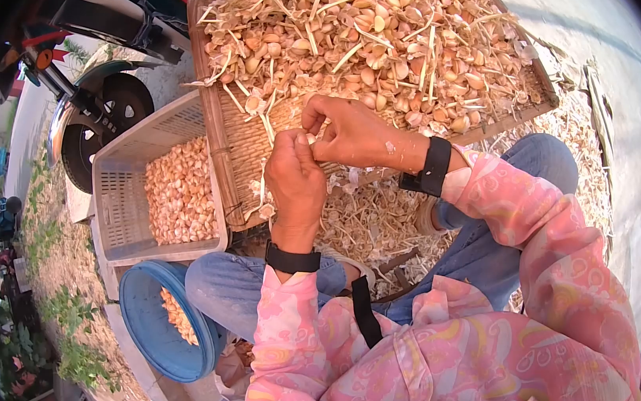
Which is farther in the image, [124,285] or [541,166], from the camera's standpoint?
[124,285]

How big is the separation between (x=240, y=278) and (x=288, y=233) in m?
0.20

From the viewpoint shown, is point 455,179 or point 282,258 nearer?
point 455,179

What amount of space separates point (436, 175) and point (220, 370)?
76.4 centimetres

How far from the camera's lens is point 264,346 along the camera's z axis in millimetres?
244

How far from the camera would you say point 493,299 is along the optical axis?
0.27m

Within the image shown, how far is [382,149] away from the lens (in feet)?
0.75

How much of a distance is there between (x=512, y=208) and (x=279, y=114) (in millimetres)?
379

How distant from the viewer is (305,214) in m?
0.26

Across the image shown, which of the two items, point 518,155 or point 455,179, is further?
point 518,155

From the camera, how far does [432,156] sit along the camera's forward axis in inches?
8.40

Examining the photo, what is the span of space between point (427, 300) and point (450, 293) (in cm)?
5.0

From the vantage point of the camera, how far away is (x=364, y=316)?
0.34 meters

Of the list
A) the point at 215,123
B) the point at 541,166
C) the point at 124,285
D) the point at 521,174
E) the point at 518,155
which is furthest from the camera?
the point at 124,285

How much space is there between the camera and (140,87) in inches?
26.96

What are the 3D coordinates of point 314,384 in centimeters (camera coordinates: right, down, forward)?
(-1.0, 22.2, 23.2)

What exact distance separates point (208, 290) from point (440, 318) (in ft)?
1.22

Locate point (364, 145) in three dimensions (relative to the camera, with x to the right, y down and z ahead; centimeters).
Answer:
(4.2, -5.4, 23.0)

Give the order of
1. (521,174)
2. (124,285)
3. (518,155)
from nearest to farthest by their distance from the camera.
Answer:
1. (521,174)
2. (518,155)
3. (124,285)

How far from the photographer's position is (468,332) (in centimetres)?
18.6

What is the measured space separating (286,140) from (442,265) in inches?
11.48

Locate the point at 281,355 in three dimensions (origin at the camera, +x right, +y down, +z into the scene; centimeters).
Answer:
(-4.8, 18.2, 24.1)

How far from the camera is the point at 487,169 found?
19.6 centimetres
